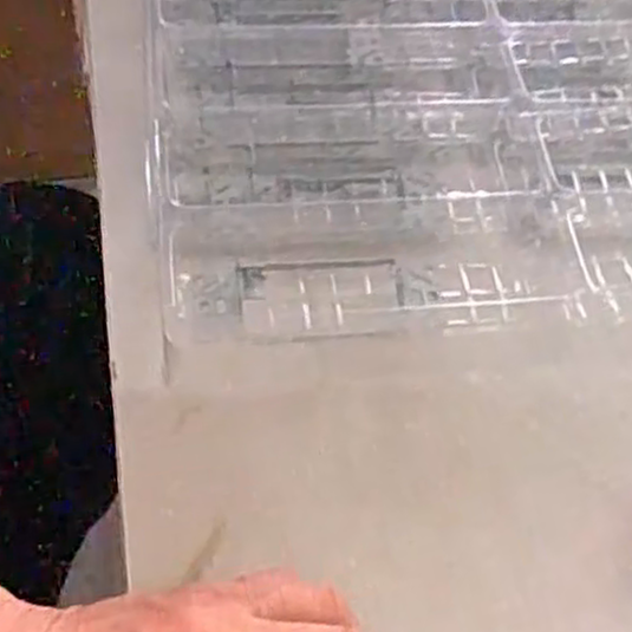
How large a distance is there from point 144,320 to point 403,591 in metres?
0.155

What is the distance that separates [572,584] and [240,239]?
0.198m

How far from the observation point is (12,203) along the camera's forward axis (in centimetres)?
37.8

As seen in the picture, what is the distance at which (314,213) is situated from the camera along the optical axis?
399mm

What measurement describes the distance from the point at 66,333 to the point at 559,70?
0.285 m

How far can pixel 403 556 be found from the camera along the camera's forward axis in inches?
14.54

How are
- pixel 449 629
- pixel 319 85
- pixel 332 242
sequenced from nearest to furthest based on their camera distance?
pixel 449 629 < pixel 332 242 < pixel 319 85

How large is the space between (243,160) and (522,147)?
0.448ft

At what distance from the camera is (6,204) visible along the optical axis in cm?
37.8

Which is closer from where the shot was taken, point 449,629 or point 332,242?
point 449,629

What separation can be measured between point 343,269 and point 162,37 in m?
0.147

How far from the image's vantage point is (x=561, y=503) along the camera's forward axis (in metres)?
0.389

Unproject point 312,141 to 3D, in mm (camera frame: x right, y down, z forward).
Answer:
(-2, -83, 412)

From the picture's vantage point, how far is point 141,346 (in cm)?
39.0

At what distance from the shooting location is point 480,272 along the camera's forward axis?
39.6cm

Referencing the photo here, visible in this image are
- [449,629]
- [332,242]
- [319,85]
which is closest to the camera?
[449,629]

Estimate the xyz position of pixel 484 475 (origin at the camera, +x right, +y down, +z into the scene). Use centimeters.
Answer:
(7.2, 6.7, 39.1)

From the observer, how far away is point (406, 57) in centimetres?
45.0

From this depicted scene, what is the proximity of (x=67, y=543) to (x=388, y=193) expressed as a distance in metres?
0.232

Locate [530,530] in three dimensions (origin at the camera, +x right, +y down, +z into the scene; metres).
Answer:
(0.090, 0.089, 0.383)

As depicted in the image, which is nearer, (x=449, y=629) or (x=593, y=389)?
(x=449, y=629)

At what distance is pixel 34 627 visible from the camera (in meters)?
0.298
